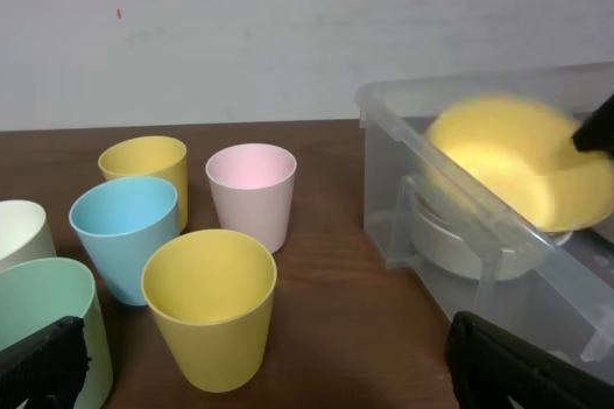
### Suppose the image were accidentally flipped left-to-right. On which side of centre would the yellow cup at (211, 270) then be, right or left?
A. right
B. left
A

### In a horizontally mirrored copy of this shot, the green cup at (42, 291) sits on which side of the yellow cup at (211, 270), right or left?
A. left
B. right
B

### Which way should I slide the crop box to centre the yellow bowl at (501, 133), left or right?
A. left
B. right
B

